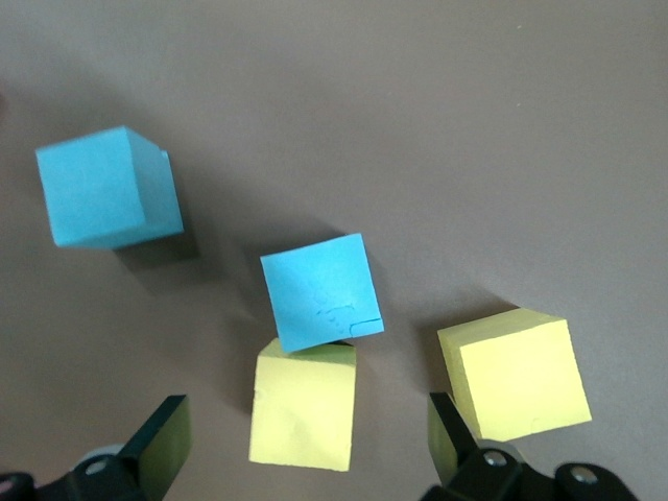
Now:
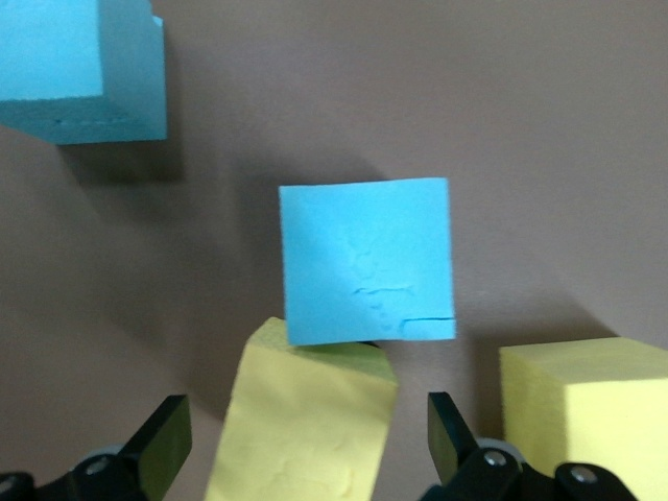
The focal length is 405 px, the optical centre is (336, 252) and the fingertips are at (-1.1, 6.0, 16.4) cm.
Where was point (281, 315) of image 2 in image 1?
[277, 335]
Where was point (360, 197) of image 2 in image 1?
[311, 255]
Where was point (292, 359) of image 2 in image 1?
[288, 361]
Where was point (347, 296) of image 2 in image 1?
[313, 317]
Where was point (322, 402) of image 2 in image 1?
[312, 387]
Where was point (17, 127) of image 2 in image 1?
[90, 246]
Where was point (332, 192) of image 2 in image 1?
[293, 255]
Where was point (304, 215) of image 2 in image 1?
[278, 272]
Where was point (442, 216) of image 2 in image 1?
[363, 257]
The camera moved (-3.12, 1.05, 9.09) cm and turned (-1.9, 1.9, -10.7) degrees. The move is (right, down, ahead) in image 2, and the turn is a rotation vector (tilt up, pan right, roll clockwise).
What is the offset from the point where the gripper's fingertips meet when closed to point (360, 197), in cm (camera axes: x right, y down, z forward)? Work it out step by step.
Match in image 1: (311, 255)
Lens distortion: small
Without the rotation = (311, 255) rotated by (1.9, -1.9, 10.7) degrees = (299, 236)
Shift in x = 299 - 360 = -61 px
Pixels from centre = 299 - 336 = -37 px
Depth = (focal length × move right - pixels from centre × move ahead) / shift = (405 × (-3.12) - (-37) × 9.09) / (-61) = (-1263.6 - (-336.33)) / (-61) = -927.27 / (-61) = 15.2 cm
Right of the camera = (x - centre x) × depth / focal length = (360 - 336) × 15.2 / 405 = 0.9 cm
Down from the camera = (y - centre y) × depth / focal length = (197 - 252) × 15.2 / 405 = -2.1 cm
From the fingertips = (right, down, depth) - fingertips = (0.9, -2.1, 15.2) - (-1.1, 6.0, 16.4) = (2.0, -8.1, -1.2) cm
If I closed now, would that point be between the fingertips? no
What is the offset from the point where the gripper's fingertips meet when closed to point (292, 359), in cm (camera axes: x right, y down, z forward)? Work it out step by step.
Match in image 1: (288, 361)
Lens distortion: small
Without the rotation = (288, 361) rotated by (1.9, -1.9, 10.7) degrees = (257, 335)
Shift in x = 257 - 292 = -35 px
Pixels from centre = 257 - 336 = -79 px
Depth = (focal length × move right - pixels from centre × move ahead) / shift = (405 × (-3.12) - (-79) × 9.09) / (-35) = (-1263.6 - (-718.11)) / (-35) = -545.49 / (-35) = 15.6 cm
Right of the camera = (x - centre x) × depth / focal length = (292 - 336) × 15.6 / 405 = -1.7 cm
Down from the camera = (y - centre y) × depth / focal length = (359 - 252) × 15.6 / 405 = 4.1 cm
From the fingertips = (right, down, depth) - fingertips = (-1.7, 4.1, 15.6) - (-1.1, 6.0, 16.4) = (-0.6, -1.9, -0.8) cm
If I closed now, would that point be between the fingertips? no
